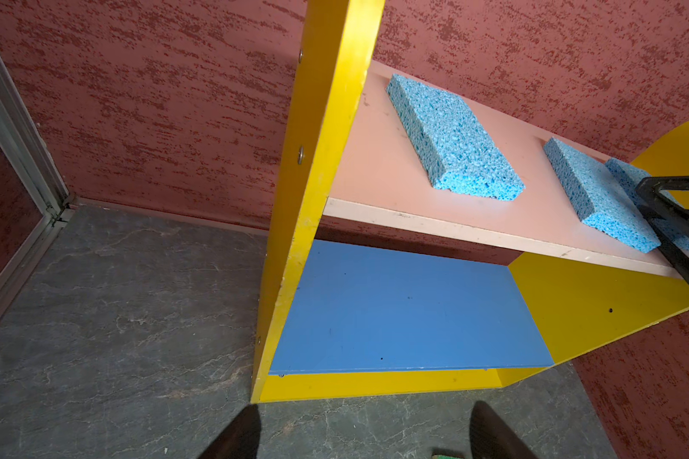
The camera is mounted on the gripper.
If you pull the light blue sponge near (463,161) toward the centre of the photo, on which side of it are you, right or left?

left

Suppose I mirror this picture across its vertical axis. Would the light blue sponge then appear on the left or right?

left

